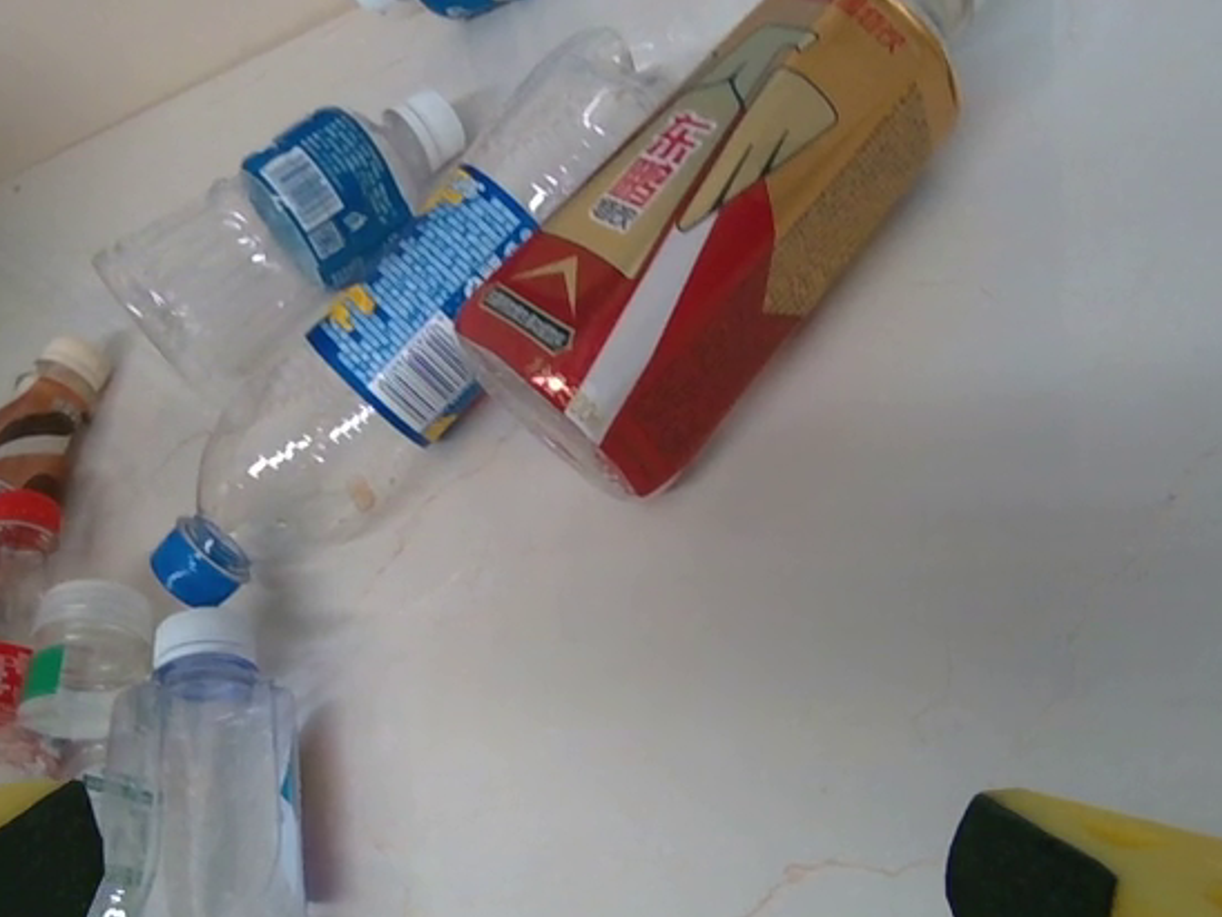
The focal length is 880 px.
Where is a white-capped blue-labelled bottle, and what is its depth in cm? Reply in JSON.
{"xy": [230, 271], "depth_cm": 34.7}
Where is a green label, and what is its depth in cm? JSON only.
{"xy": [41, 681], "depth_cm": 29.9}
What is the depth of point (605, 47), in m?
0.276
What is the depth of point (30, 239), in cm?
62.8
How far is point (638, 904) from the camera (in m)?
0.211
